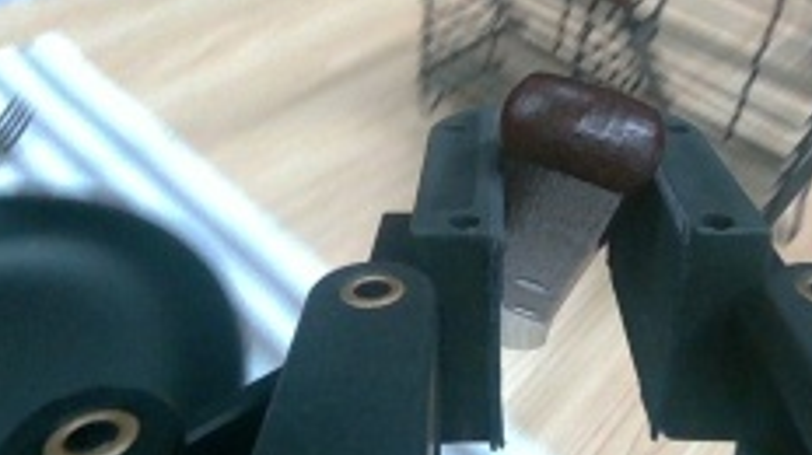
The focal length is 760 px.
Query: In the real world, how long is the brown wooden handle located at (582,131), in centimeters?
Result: Approximately 1.9 centimeters
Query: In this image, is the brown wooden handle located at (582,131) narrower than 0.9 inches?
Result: Yes
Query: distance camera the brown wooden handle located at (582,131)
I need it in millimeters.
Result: Approximately 87 millimeters
